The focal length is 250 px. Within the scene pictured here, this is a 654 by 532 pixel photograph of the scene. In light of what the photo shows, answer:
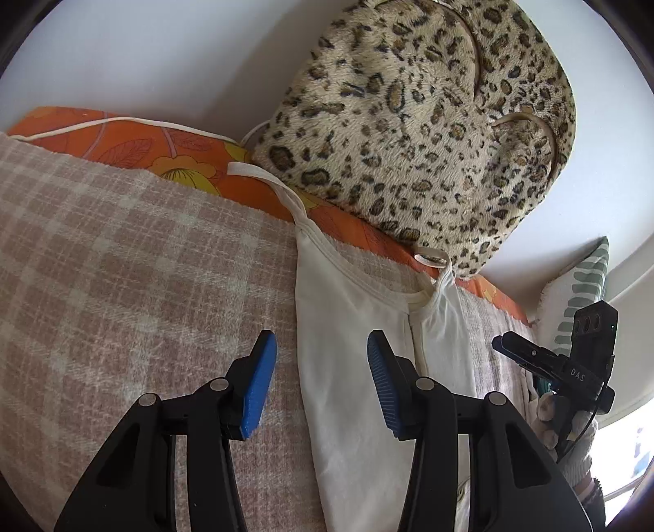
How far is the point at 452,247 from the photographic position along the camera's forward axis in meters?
0.30

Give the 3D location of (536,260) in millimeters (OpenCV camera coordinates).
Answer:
(594, -29, 512)

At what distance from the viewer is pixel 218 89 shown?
0.735 ft

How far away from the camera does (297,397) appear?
13.5 cm

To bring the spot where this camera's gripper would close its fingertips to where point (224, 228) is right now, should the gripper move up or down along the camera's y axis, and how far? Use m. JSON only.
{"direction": "up", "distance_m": 0.065}

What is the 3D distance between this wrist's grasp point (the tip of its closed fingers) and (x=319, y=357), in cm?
2.3

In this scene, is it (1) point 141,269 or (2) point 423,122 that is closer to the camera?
(1) point 141,269

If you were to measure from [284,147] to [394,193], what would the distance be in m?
0.12

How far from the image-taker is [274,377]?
13.5 cm

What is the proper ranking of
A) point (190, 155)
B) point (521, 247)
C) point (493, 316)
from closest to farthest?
1. point (190, 155)
2. point (493, 316)
3. point (521, 247)

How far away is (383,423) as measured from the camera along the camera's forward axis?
143mm

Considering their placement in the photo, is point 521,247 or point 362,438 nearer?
point 362,438

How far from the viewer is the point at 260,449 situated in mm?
107

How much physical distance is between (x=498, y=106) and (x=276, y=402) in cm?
35.0

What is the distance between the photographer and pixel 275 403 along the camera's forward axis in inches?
4.98

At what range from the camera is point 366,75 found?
172 mm

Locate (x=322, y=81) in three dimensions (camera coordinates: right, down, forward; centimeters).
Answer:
(0.0, -16.6, 17.4)

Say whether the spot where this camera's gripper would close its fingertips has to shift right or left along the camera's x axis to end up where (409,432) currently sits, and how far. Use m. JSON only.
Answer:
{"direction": "right", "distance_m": 0.026}

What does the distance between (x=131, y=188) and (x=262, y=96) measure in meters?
0.19

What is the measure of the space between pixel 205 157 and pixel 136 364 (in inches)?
7.10

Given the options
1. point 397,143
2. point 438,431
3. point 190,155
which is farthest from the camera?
point 397,143

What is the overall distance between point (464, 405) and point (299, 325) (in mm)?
108

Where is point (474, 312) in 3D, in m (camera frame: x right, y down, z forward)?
(0.221, 0.060, 0.315)

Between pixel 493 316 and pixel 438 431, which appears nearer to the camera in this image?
pixel 438 431

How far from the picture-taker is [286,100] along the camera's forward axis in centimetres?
18.8

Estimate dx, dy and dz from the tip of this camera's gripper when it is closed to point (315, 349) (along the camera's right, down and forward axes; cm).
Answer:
(-0.4, 1.3, 1.7)

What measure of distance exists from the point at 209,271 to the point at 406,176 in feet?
0.69
